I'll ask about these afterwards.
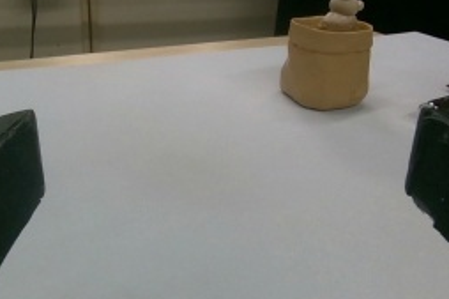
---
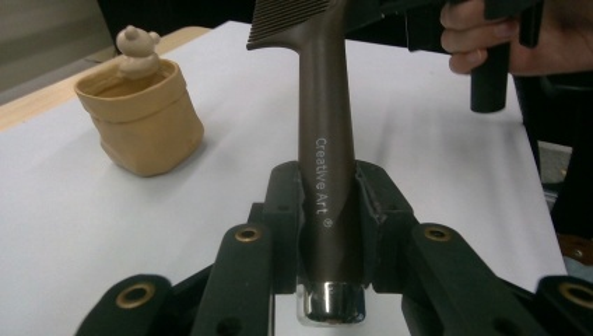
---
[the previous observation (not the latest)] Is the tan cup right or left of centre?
right
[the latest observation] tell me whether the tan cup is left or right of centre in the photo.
left
